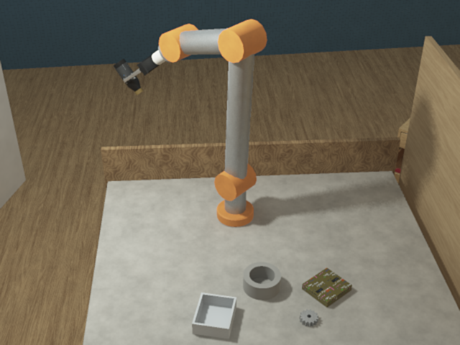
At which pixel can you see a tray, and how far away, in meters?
[214,315], 1.828 meters

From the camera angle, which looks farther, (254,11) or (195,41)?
(254,11)

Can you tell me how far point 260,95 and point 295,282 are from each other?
2540 mm

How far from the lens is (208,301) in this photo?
73.19 inches

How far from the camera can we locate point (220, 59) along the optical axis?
480.6 cm

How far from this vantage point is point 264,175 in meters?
2.408

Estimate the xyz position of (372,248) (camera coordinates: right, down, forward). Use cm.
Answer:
(45.8, 24.3, 207.2)

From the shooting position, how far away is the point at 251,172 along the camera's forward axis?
2111 mm

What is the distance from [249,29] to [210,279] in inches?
29.42

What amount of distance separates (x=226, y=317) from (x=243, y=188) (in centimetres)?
44.7

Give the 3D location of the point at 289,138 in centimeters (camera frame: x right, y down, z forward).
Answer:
(35.6, -20.5, 387.9)

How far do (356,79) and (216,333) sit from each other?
3123mm

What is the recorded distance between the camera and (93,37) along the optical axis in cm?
460.1

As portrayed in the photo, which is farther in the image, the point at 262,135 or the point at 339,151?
the point at 262,135

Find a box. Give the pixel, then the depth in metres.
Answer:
(326, 287), 1.896 metres

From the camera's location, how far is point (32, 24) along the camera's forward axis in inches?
176.73

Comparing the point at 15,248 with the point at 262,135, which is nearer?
the point at 15,248

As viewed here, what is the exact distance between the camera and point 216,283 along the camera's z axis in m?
1.939

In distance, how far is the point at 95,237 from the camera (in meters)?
3.118
